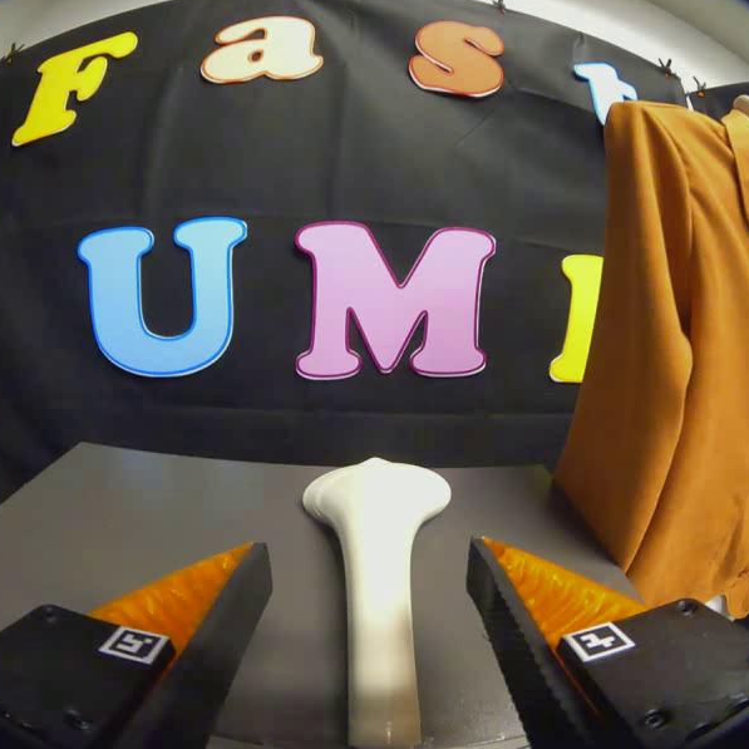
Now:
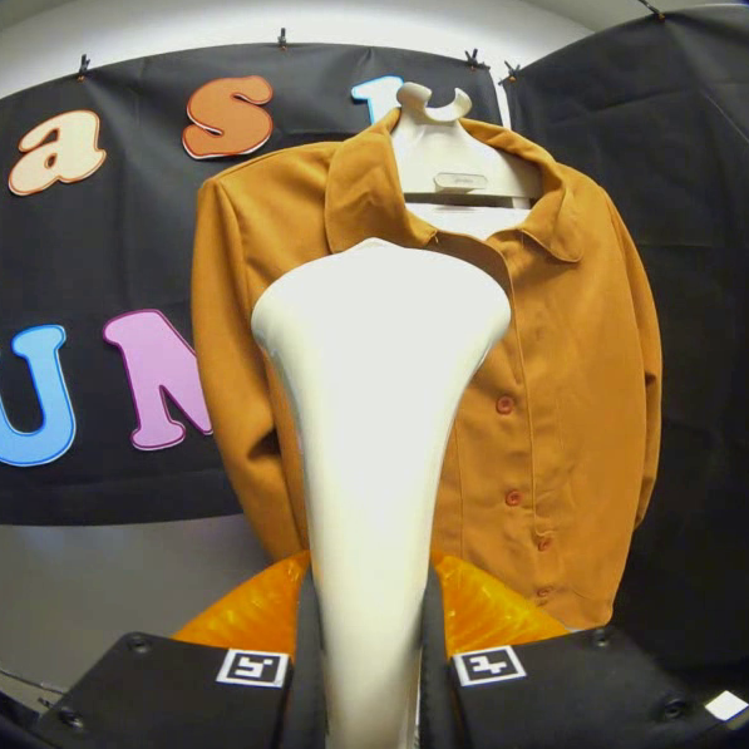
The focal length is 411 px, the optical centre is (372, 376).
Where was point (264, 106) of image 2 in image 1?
[495, 57]
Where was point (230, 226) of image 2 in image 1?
[673, 158]
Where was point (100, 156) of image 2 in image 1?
[318, 61]
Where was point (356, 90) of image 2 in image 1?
[578, 68]
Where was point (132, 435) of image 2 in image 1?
[298, 359]
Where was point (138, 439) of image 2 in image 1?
[304, 365]
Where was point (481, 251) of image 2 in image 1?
out of view
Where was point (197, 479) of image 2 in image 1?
[356, 422]
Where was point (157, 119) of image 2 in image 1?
[380, 43]
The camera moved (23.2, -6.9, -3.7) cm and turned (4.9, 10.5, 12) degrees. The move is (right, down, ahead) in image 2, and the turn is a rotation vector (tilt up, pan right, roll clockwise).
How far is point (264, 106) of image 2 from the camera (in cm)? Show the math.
Same point in image 1: (495, 57)
Lens distortion: too large to triangulate
Estimated depth ≈ 72.2 cm
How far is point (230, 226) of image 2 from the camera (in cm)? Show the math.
Same point in image 1: (673, 158)
Lens distortion: too large to triangulate
Estimated depth ≈ 26.2 cm
